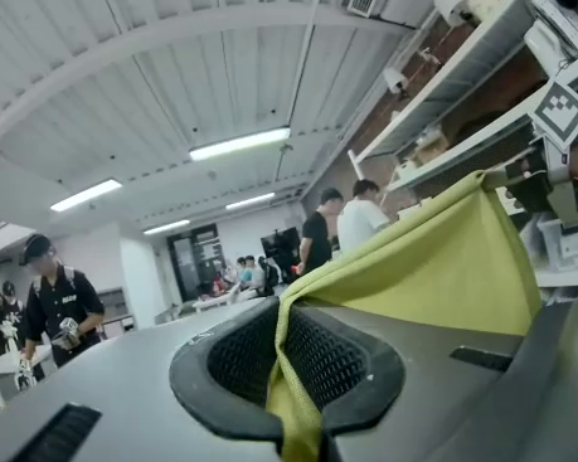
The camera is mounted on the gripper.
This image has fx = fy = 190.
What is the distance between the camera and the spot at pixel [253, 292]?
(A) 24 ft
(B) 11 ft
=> B
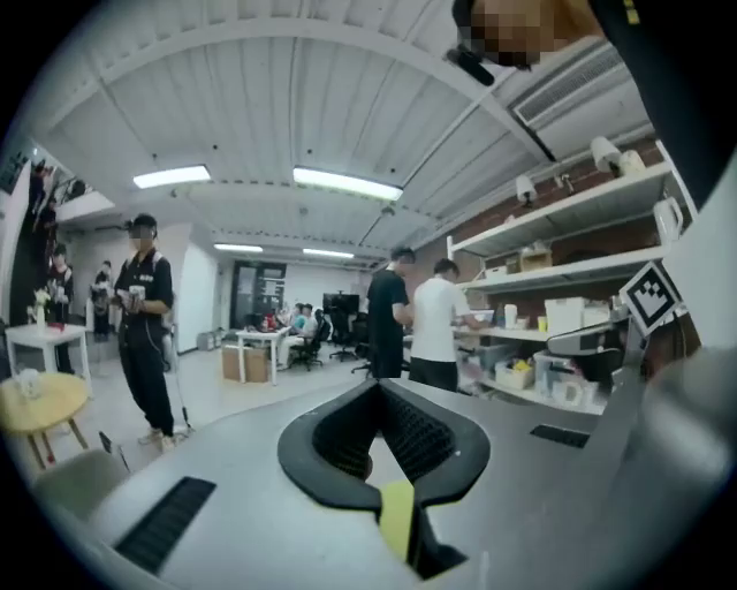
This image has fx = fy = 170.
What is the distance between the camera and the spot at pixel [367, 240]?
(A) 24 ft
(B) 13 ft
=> B
